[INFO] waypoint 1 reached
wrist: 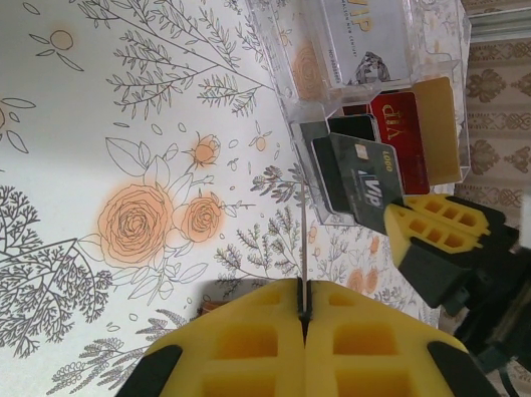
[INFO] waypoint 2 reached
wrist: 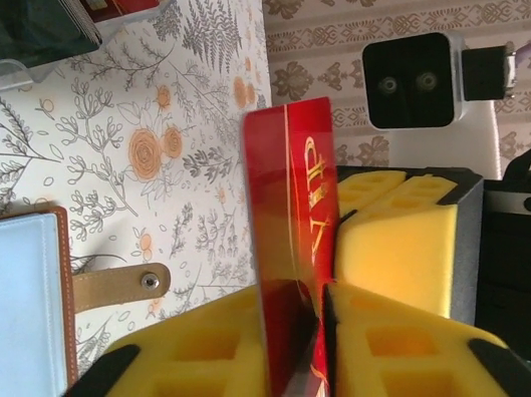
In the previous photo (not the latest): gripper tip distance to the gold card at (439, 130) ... 0.22m
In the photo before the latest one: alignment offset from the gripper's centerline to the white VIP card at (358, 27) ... 0.04m right, 0.04m up
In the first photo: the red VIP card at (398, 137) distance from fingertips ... 0.21m
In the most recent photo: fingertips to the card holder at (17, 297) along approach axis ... 0.06m
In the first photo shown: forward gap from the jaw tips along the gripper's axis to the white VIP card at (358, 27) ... 0.19m
